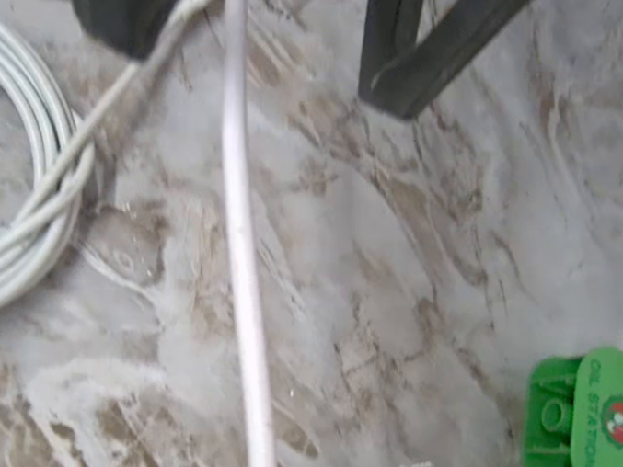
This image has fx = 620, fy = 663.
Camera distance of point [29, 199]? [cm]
22.0 cm.
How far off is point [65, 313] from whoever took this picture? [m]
0.230 m.
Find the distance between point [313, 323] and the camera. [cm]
26.6 cm.
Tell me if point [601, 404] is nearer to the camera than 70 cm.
Yes.
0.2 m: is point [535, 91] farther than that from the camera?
Yes.
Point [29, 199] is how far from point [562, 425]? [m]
0.235 m.
